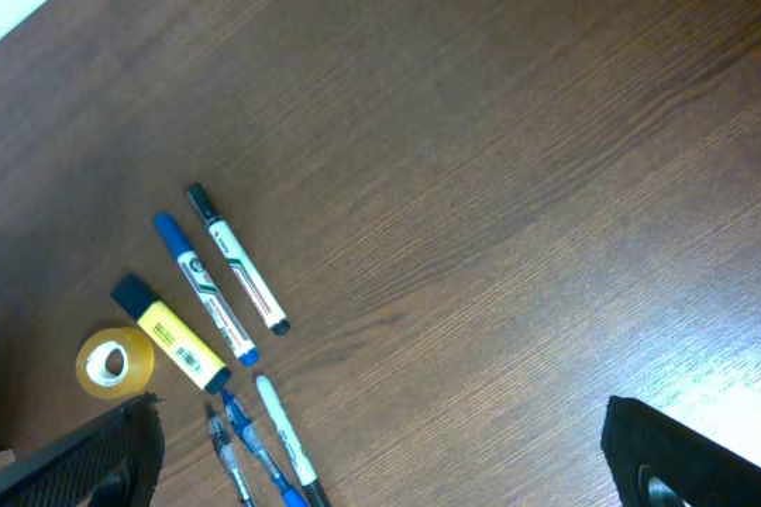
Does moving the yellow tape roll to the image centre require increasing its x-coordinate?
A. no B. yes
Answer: B
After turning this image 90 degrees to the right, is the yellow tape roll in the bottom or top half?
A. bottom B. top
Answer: B
